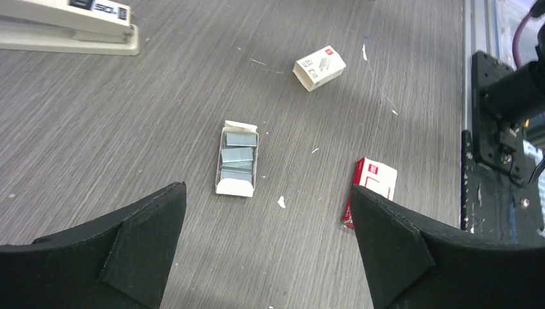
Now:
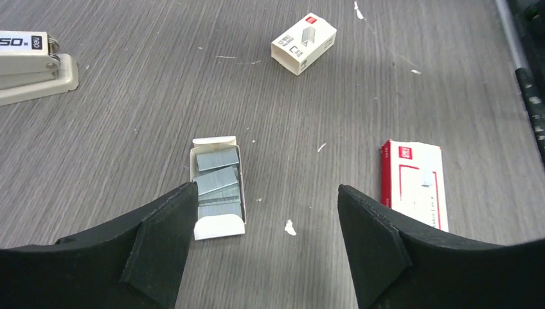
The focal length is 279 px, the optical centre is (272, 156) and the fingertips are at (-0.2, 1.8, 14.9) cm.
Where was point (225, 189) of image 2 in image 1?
[243, 162]
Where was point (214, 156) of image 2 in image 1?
[239, 136]
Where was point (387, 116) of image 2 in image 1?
[366, 140]
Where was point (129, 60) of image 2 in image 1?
[181, 43]
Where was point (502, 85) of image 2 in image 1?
[451, 139]
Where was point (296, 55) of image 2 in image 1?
[313, 76]
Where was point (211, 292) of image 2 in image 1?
[218, 233]
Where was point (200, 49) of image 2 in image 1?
[239, 49]
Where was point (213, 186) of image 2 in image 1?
[234, 158]
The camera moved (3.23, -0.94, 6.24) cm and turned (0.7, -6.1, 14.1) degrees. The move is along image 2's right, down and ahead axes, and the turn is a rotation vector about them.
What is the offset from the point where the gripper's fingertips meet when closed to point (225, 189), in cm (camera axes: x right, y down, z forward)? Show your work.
In image 1: (243, 162)
Lens distortion: small
Corrected for the turn = (243, 162) rotated by (-0.7, 6.1, -14.1) degrees = (275, 169)
Parallax in x = 275 − 225 = 50 px
Pixels from centre = 275 − 272 = 3 px
Depth = (focal length × move right − pixels from centre × move ahead) ÷ parallax = (279 × 3.23 − 3 × 6.24) ÷ 50 = (901.17 − 18.72) ÷ 50 = 882.45 ÷ 50 = 17.6 cm
Right of the camera = (x − centre x) × depth ÷ focal length = (225 − 272) × 17.6 ÷ 279 = -3.0 cm
Down from the camera = (y − centre y) × depth ÷ focal length = (189 − 156) × 17.6 ÷ 279 = 2.1 cm
Offset = (right, down, depth) − fingertips = (-3.0, 2.1, 17.6) − (-0.2, 1.8, 14.9) = (-2.8, 0.3, 2.7) cm
If I closed now, would that point be between the fingertips? no
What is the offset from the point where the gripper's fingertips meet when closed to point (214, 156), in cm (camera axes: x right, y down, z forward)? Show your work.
In image 1: (239, 136)
Lens distortion: small
Corrected for the turn = (239, 136) rotated by (-0.7, 6.1, -14.1) degrees = (265, 144)
Parallax in x = 265 − 214 = 51 px
Pixels from centre = 265 − 272 = -7 px
Depth = (focal length × move right − pixels from centre × move ahead) ÷ parallax = (279 × 3.23 − (-7) × 6.24) ÷ 51 = (901.17 − (-43.68)) ÷ 51 = 944.85 ÷ 51 = 18.5 cm
Right of the camera = (x − centre x) × depth ÷ focal length = (214 − 272) × 18.5 ÷ 279 = -3.8 cm
Down from the camera = (y − centre y) × depth ÷ focal length = (156 − 156) × 18.5 ÷ 279 = 0.0 cm
Offset = (right, down, depth) − fingertips = (-3.8, 0.0, 18.5) − (-0.2, 1.8, 14.9) = (-3.6, -1.8, 3.6) cm
If I closed now, would that point be between the fingertips? no
